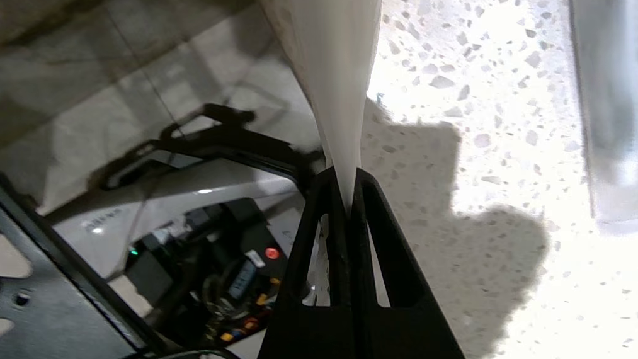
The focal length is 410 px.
**Looking at this photo, what's the depth of the spot at (540, 200)? Roughly is fine.**
16 cm

**For this photo, is the spot at (416, 230) or the spot at (407, 29) closer to the camera?**
The spot at (407, 29)

**Can you tell how far the spot at (50, 337) is from the camera? Roughly is fine.**
19 cm

**What is the depth value of the spot at (45, 191)? Roughly is fine.**
105 cm

